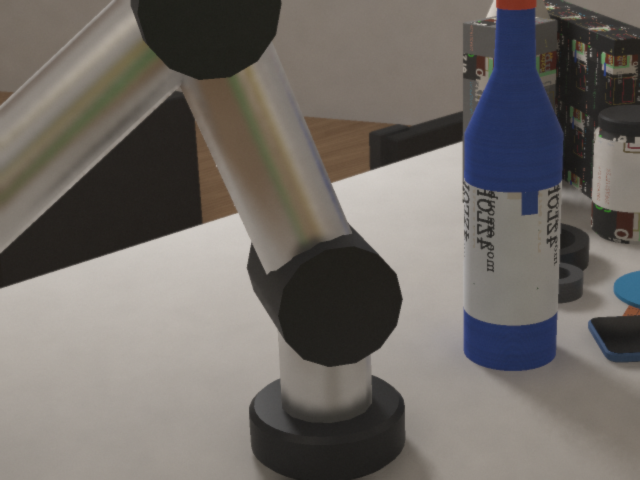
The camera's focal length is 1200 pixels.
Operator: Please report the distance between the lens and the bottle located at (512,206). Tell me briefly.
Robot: About 91 cm.
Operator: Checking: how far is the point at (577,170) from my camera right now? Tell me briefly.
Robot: 138 cm or so.
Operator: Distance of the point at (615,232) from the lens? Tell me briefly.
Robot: 121 cm, roughly.
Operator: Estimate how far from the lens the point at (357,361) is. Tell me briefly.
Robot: 79 cm.
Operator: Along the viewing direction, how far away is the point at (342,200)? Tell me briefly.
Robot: Estimated at 139 cm.
